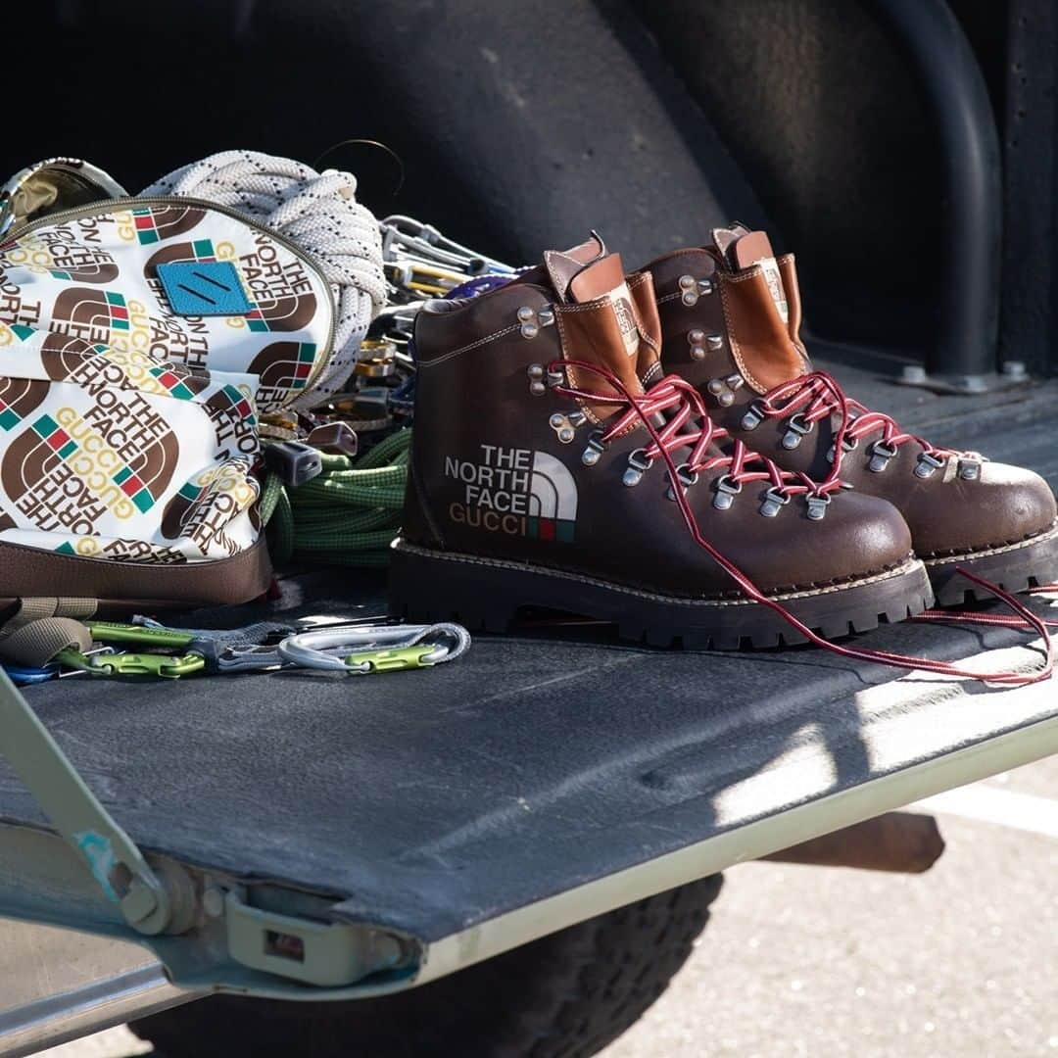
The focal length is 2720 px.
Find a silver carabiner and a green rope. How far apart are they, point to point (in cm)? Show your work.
Silver carabiner: at (374, 647), depth ~ 140.0 cm
Green rope: at (341, 507), depth ~ 160.1 cm
Gap across the image ~ 7.9 cm
Depth gap = 160.1 - 140.0 = 20.1 cm
Distance = sqrt(gap across the image**2 + depth gap**2) = sqrt(7.9**2 + 20.1**2) = 21.6 cm
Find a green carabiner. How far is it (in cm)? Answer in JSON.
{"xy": [132, 663], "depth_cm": 137.0}
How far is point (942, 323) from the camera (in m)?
2.143
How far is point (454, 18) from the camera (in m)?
2.157
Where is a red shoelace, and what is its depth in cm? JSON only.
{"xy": [674, 440], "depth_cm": 140.8}
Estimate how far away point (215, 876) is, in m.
1.116
